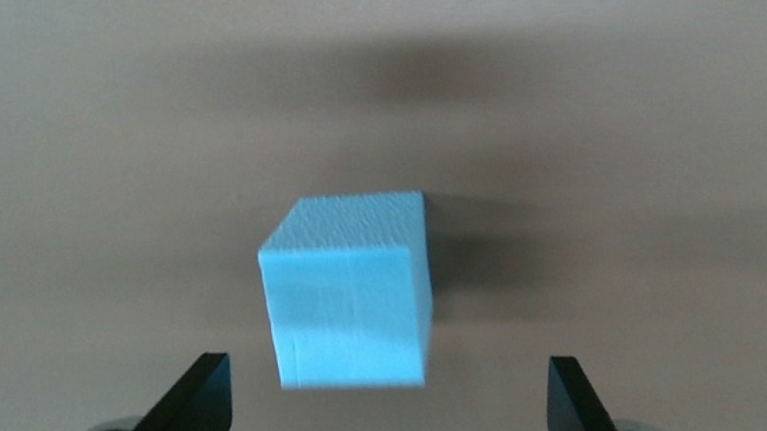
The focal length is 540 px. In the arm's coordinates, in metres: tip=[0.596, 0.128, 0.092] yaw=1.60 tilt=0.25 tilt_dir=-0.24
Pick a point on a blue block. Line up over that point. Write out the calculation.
Blue block: at (349, 289)
Where the gripper would land: (406, 282)
Error right in the picture ≈ -0.022 m
Error up in the picture ≈ -0.003 m
Picture right, in the arm's axes = (cos(yaw), sin(yaw)) = (cos(1.60), sin(1.60)) = (-0.029, 1.000)
Picture up, in the arm's axes = (-sin(yaw), cos(yaw)) = (-1.000, -0.029)
Move = error right · picture right + error up · picture up = -0.022 · (-0.029, 1.000) + (-0.003) · (-1.000, -0.029) = (0.004, -0.022) m
Goal = tip + move = (0.596, 0.128) + (0.004, -0.022) = (0.600, 0.106) m
Distance to move = √(0.004² + (-0.022)²) = 0.022 m
Lined up before moving (within 0.02 m)? 0.022 ≥ 0.02, so no
